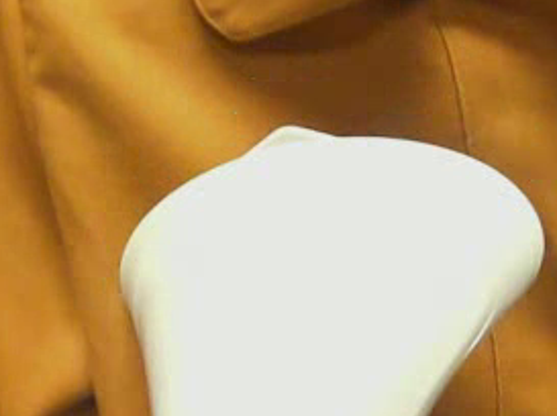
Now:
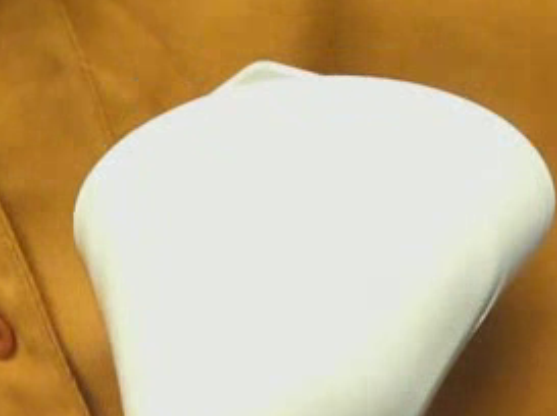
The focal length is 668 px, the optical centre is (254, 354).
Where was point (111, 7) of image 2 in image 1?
out of view
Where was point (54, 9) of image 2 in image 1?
out of view
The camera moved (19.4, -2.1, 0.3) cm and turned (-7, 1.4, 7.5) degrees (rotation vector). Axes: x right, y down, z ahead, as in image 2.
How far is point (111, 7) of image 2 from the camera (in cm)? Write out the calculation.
Match in image 1: out of view, so can't triangulate
Estimated depth ≈ 14.4 cm
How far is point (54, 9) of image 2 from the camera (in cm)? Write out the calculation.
Match in image 1: out of view, so can't triangulate
Estimated depth ≈ 14.4 cm
